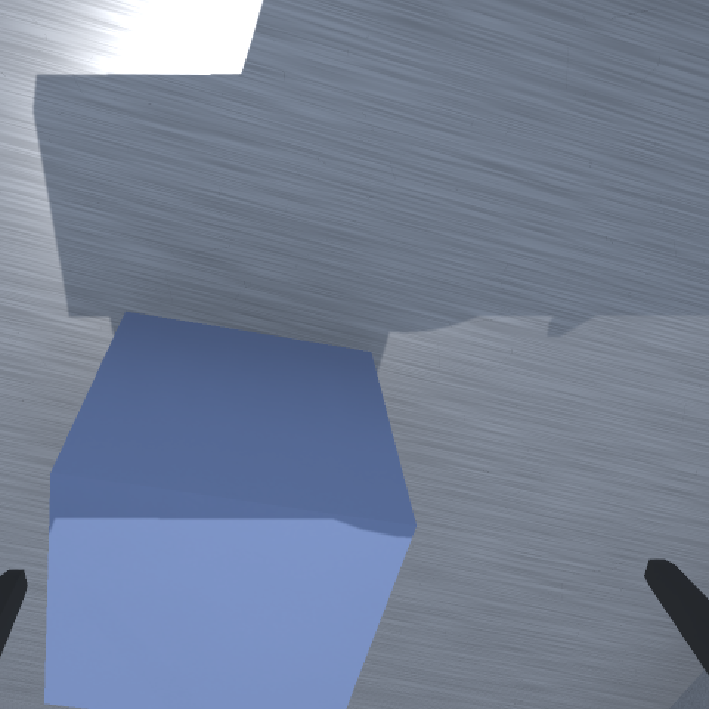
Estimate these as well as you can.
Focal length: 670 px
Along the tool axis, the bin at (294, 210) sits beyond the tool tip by 0.06 metres.
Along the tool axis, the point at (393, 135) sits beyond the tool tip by 0.06 metres.
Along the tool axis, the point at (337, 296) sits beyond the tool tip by 0.06 metres.
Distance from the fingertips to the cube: 0.02 metres.
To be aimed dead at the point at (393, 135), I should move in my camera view up.
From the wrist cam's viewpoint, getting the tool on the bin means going up.
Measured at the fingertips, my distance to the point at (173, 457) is 0.03 metres.
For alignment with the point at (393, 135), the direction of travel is right.
